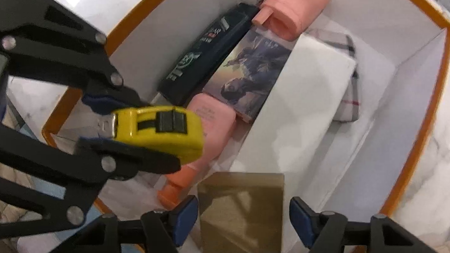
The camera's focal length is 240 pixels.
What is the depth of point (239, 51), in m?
0.215
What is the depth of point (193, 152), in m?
0.124
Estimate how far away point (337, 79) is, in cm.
19.6
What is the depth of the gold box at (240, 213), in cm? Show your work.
Physical size ≈ 4.7 cm
Endpoints: (199, 212), (282, 215)
Size in the image = √((282 − 199)² + (215 − 212)²) = 83 px
Depth = focal length × physical size ÷ size in the image = 240 × 4.7 ÷ 83 = 13.6 cm
